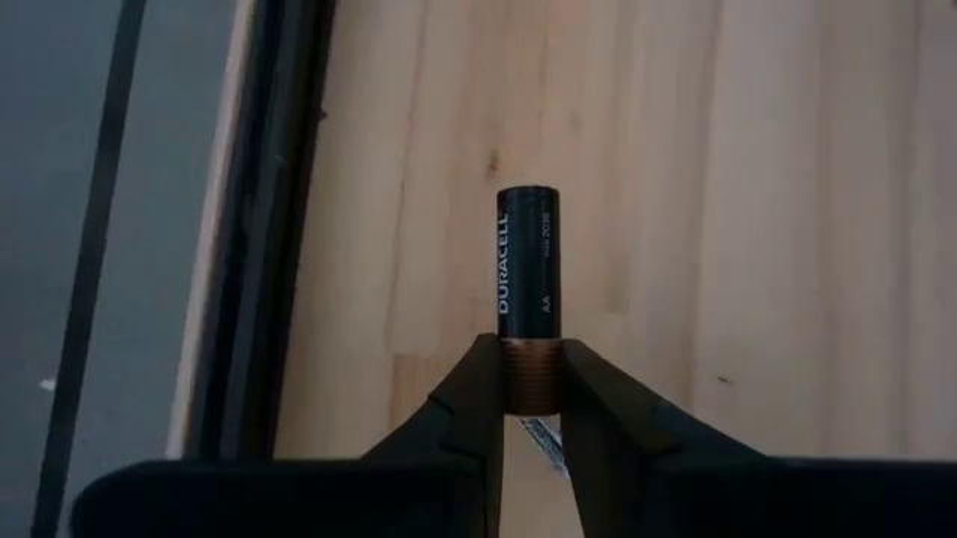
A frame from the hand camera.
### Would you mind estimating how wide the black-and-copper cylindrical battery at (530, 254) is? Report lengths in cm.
1.3 cm or so.

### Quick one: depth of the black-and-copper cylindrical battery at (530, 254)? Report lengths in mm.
Somewhere near 99 mm.

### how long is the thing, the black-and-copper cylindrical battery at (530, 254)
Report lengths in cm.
It's about 4.6 cm long.

